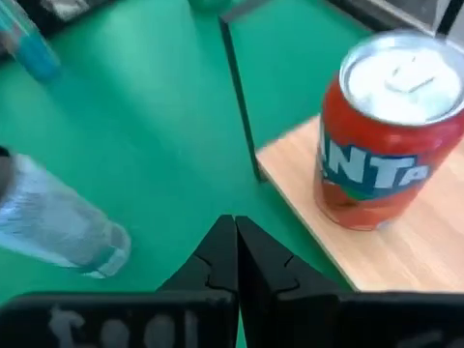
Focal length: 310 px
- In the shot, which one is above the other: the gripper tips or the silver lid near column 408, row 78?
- The silver lid near column 408, row 78 appears above the gripper tips in the shot.
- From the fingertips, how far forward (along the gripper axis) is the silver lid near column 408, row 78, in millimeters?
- The forward distance from the fingertips along the tool axis to the silver lid near column 408, row 78 is 51 mm.
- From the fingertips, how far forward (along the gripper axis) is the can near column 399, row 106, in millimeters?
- The forward distance from the fingertips along the tool axis to the can near column 399, row 106 is 40 mm.
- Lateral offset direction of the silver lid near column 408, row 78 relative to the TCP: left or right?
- The silver lid near column 408, row 78 is positioned to the gripper's right.
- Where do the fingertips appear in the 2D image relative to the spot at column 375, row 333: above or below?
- The fingertips appear above the spot at column 375, row 333 in the 2D image.
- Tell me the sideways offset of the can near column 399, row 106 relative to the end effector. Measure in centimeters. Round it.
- Measured sideways from the fingers, the position of the can near column 399, row 106 is 7 cm to the right.
